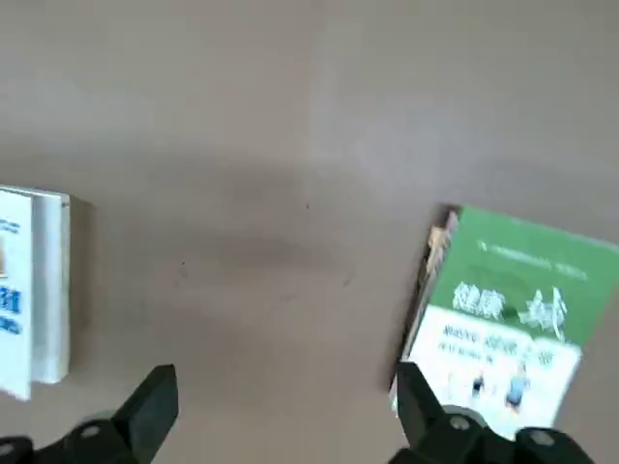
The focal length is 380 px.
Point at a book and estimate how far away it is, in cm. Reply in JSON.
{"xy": [35, 217], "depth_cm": 42.6}
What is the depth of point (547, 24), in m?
0.38
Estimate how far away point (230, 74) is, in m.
0.41
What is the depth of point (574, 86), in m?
0.39
